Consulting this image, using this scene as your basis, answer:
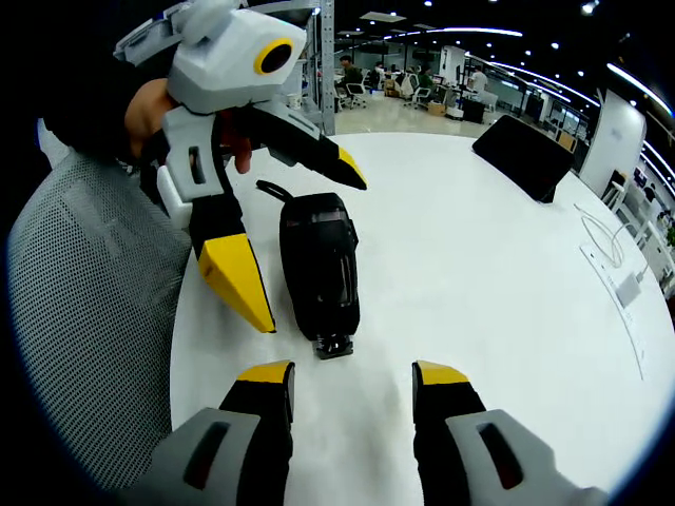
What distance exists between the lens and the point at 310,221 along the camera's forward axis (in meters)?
0.124

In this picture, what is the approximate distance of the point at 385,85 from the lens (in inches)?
154.67

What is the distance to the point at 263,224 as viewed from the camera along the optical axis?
25.1cm

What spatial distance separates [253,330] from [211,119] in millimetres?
155

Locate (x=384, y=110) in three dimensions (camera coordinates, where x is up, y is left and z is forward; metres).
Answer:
(2.837, -0.738, 3.541)

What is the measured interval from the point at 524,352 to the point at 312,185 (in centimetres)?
32.7

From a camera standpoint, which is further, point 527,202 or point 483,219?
point 527,202

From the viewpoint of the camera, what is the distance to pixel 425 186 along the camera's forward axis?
0.998ft

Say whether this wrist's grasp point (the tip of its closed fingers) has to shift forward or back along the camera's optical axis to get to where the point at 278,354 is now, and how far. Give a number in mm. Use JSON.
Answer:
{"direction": "forward", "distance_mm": 27}

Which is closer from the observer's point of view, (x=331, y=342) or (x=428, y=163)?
(x=331, y=342)

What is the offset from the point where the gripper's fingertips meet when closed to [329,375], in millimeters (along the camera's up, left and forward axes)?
(-21, 15, 18)

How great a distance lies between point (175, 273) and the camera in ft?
0.678

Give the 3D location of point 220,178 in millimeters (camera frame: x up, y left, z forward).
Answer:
(38, 59, 89)

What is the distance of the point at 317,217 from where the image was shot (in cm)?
12.6

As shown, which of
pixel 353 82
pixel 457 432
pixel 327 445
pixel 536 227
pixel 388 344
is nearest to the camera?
pixel 457 432

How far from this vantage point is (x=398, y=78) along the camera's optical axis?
12.143 feet

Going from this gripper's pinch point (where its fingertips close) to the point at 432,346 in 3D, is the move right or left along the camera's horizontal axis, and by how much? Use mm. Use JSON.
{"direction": "right", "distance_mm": 64}

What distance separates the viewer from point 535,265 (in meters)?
0.204

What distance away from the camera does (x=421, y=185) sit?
12.05 inches

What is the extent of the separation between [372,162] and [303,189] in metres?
0.135

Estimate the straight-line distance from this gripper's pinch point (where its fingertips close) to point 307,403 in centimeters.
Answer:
4.8

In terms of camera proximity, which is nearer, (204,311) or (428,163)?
(204,311)

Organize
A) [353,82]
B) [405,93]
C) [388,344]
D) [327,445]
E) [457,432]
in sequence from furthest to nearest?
[405,93]
[353,82]
[388,344]
[327,445]
[457,432]

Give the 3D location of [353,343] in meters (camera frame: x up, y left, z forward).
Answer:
(-0.063, -0.006, 0.160)

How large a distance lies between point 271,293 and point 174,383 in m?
0.127

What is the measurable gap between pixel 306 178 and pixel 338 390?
285 millimetres

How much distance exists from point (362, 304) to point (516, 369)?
152mm
